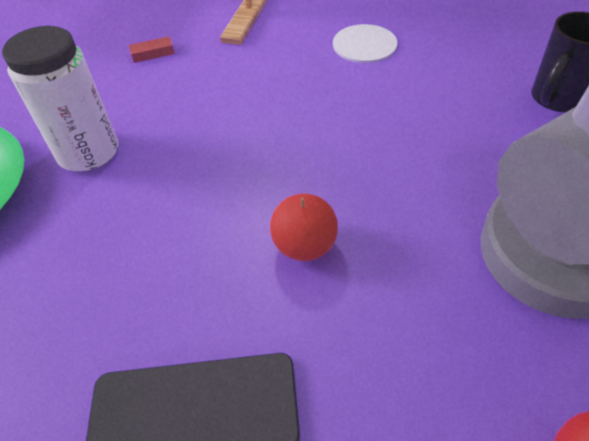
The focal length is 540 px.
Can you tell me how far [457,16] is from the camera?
0.758 meters

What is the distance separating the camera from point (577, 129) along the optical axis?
0.365 m

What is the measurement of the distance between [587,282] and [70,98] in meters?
0.491

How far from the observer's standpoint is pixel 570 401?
0.406m

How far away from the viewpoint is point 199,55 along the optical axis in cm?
72.5

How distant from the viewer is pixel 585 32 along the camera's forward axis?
601 millimetres

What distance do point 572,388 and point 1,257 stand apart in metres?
0.518

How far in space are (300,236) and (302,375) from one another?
0.115 metres

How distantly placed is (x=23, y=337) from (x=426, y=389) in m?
0.341

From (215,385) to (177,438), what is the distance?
47mm

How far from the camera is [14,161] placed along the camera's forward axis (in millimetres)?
583

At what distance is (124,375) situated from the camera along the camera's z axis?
0.432m

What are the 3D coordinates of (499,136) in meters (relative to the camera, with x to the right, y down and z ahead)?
(0.229, -0.094, 0.596)

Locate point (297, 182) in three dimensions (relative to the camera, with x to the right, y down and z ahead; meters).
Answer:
(0.003, -0.040, 0.568)

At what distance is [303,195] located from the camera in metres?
0.482

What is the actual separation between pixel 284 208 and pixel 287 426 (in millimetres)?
180

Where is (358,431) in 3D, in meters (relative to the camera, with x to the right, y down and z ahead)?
(0.048, 0.158, 0.401)

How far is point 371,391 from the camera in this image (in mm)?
420
